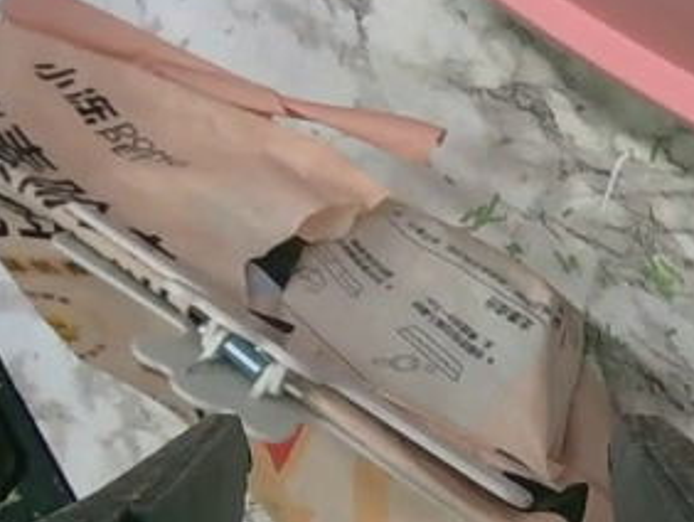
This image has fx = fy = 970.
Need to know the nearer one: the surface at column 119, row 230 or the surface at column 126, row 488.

surface at column 126, row 488

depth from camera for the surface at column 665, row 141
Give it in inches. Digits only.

14.4

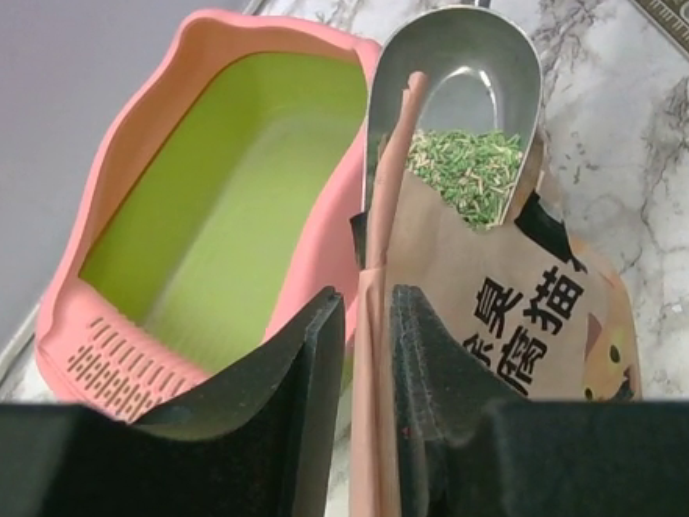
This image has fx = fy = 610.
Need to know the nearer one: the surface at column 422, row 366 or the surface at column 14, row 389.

surface at column 422, row 366

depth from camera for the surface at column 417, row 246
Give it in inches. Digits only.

8.5

